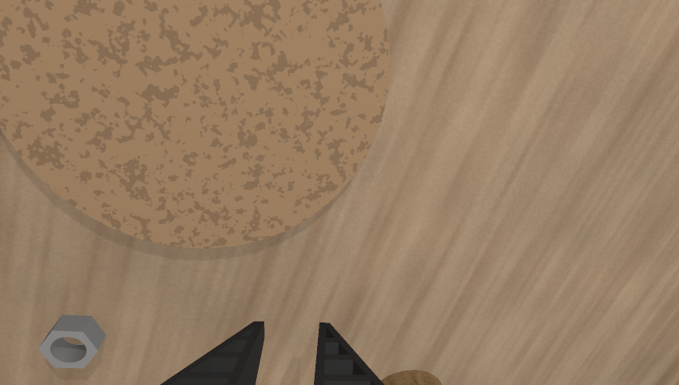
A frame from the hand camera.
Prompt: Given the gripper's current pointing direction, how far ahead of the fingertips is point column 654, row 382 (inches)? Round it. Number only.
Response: 2

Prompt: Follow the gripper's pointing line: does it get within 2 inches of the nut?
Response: No

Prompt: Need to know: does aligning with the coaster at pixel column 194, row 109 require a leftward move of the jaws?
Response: Yes

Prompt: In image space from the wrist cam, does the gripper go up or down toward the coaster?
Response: up

